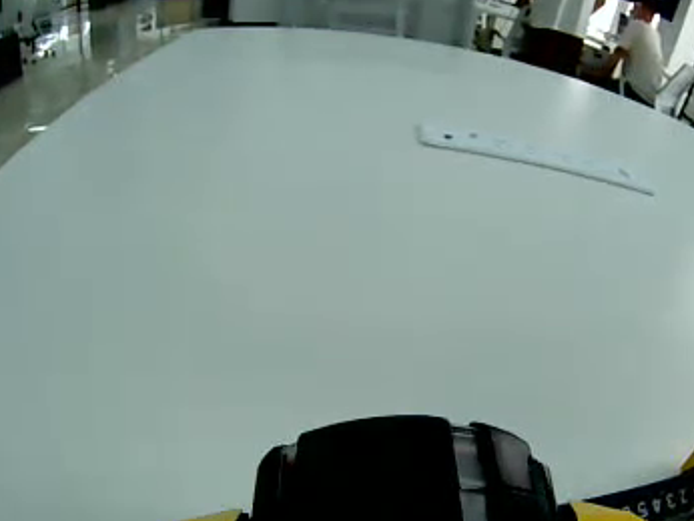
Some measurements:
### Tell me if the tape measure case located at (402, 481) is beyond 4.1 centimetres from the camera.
yep

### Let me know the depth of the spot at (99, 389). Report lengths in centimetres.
It's about 17.2 centimetres away.

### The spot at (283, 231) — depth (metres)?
I'd say 0.259 metres.

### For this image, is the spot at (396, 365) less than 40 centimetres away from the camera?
yep

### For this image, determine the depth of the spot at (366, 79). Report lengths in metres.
It's roughly 0.490 metres from the lens.

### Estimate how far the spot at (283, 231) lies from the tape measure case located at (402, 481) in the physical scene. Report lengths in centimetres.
Looks like 20.0 centimetres.

